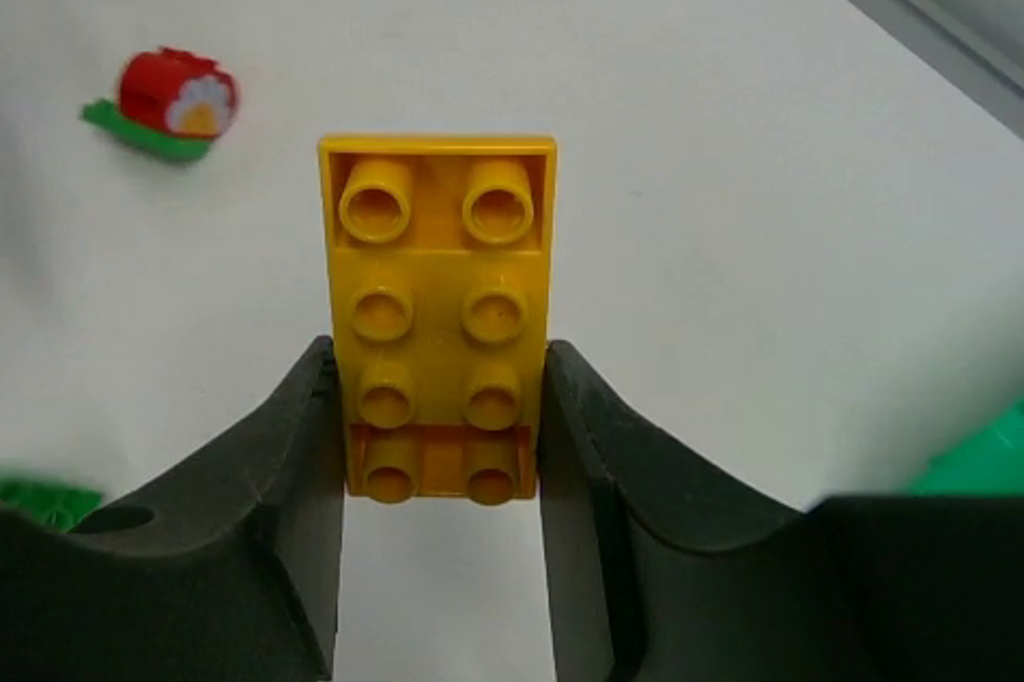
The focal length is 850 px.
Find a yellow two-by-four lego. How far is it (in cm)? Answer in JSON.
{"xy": [437, 222], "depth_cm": 12.2}
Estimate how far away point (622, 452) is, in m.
0.093
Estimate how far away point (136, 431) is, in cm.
39.6
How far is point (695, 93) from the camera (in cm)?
47.0
